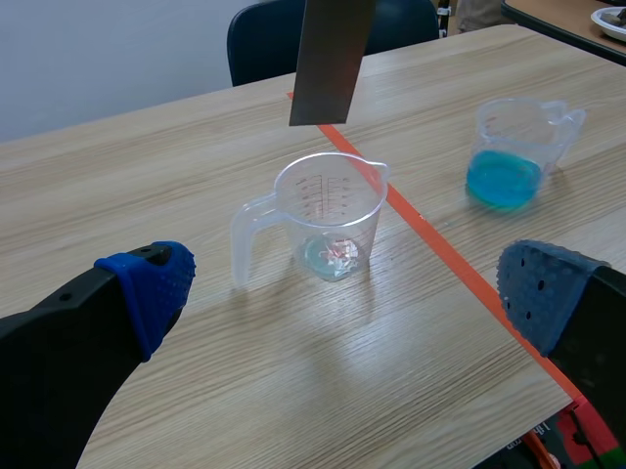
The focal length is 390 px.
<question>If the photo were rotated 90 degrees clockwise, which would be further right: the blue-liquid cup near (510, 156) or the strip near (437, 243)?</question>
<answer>The blue-liquid cup.</answer>
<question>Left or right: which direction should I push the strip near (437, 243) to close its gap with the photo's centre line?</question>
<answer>Left.</answer>
